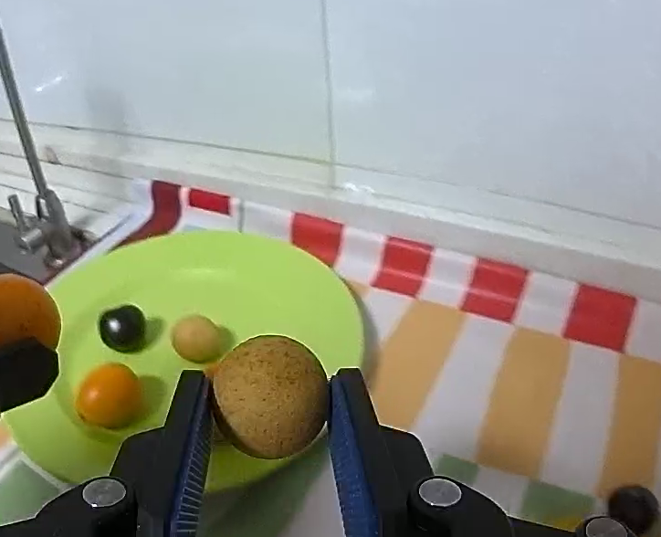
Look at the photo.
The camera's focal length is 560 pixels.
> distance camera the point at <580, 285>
The camera is 33.8 centimeters from the point at <580, 285>.
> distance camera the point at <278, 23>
The camera is 34.3 centimeters from the point at <278, 23>.
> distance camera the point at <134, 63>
The camera is 41.2 centimeters from the point at <134, 63>.
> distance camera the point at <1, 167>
The camera is 55.2 centimeters from the point at <1, 167>.
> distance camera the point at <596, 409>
The camera is 28.3 centimeters from the point at <596, 409>.
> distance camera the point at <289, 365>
The camera is 11.3 centimeters from the point at <289, 365>.
